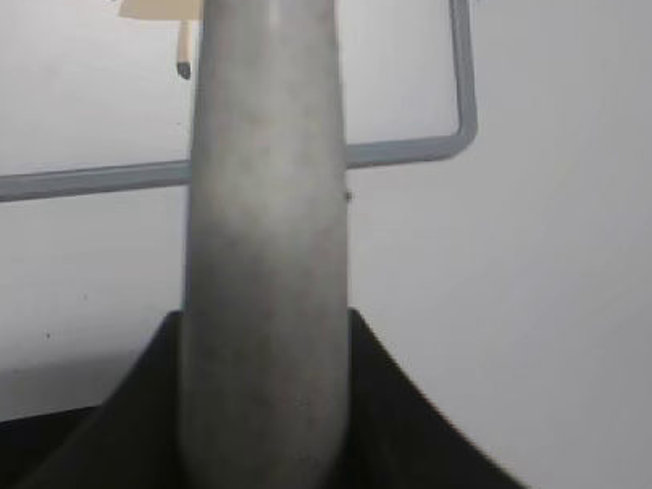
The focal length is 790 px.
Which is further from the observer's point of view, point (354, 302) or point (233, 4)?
point (354, 302)

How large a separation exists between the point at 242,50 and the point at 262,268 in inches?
0.94

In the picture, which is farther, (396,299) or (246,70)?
(396,299)

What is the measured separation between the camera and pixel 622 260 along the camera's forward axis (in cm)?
35.7

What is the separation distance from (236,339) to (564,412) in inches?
12.06

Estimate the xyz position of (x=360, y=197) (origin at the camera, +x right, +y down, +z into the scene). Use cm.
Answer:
(1.4, -2.0, 33.0)

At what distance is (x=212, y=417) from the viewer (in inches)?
3.31

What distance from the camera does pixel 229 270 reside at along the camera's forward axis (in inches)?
3.30

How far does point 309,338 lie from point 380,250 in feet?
0.825

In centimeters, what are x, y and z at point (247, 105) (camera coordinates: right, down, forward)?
(-0.8, -1.5, 8.5)

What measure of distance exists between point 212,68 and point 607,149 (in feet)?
0.967

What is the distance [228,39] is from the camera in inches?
3.39

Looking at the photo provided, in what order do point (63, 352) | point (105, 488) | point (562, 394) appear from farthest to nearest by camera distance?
point (562, 394) → point (63, 352) → point (105, 488)

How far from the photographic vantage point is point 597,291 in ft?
1.170

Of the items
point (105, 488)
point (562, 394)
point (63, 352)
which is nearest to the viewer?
point (105, 488)

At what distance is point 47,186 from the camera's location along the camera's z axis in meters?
0.299

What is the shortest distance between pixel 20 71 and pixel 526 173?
0.691ft

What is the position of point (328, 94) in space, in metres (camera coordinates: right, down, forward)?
(0.000, -0.017, 0.088)

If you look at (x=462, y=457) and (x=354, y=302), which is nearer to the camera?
(x=462, y=457)

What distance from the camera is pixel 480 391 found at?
0.352 m

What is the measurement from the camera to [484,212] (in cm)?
34.2

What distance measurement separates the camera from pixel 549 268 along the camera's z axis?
0.351m

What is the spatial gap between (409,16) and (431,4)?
0.011 metres
